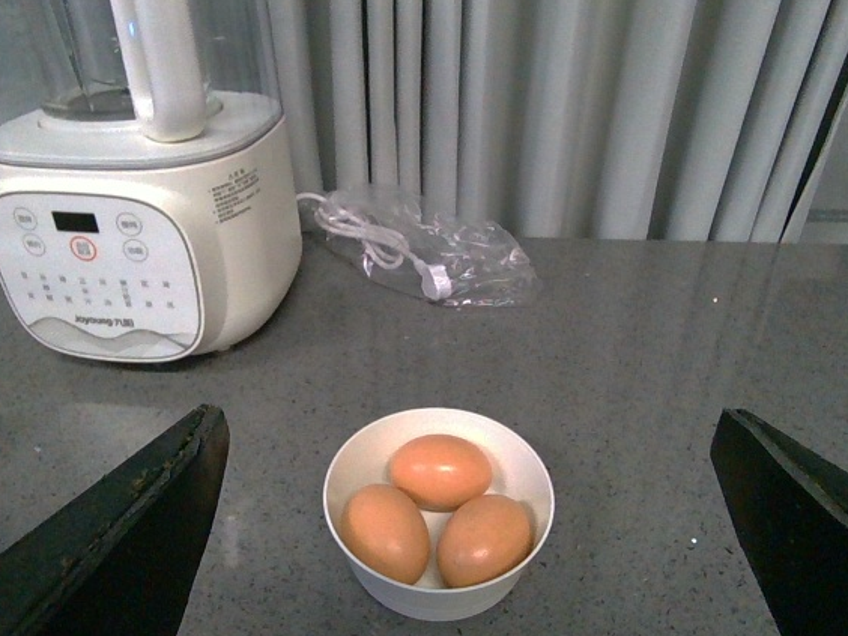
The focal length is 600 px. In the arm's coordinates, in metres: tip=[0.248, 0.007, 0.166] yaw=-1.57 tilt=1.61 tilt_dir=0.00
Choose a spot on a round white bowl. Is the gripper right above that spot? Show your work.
Round white bowl: pixel (436, 591)
Where the gripper would land: below the picture
Gap right in the picture ~ -0.002 m
Gap up in the picture ~ 0.091 m
Picture right, in the arm's axes = (cos(yaw), sin(yaw)) = (cos(-1.57), sin(-1.57)) = (0.001, -1.000)
Picture up, in the arm's axes = (-sin(yaw), cos(yaw)) = (1.000, 0.001)
Move = gap right * picture right + gap up * picture up = -0.002 * (0.001, -1.000) + 0.091 * (1.000, 0.001) = (0.091, 0.002) m
Goal = tip + move = (0.248, 0.007) + (0.091, 0.002) = (0.339, 0.009) m
Distance to move = sqrt(0.091**2 + 0.002**2) = 0.091 m
Lined up (within 0.02 m)? 0.091 >= 0.02, so no
